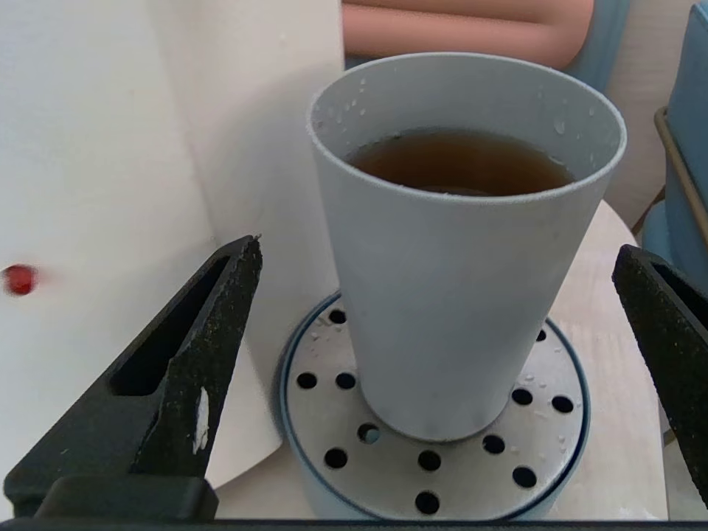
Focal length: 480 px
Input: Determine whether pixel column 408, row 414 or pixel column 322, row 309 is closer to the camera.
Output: pixel column 408, row 414
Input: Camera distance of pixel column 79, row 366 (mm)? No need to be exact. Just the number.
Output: 137
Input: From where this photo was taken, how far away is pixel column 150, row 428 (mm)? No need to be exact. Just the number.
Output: 75
